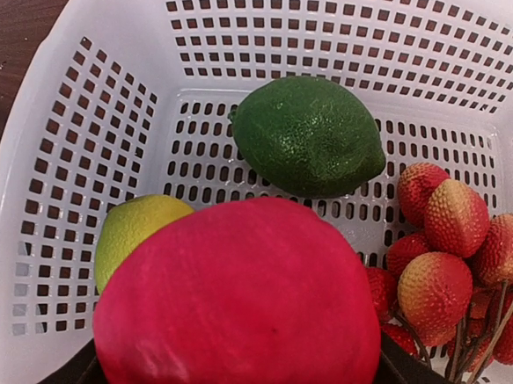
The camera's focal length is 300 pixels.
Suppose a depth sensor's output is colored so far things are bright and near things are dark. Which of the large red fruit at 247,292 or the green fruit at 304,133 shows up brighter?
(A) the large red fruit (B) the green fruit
B
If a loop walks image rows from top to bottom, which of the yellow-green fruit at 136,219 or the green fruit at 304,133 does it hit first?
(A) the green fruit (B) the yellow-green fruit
A
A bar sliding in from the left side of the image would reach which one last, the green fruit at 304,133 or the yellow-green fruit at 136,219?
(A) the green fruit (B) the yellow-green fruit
A
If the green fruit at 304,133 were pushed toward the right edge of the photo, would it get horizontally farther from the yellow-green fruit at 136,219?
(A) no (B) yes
B
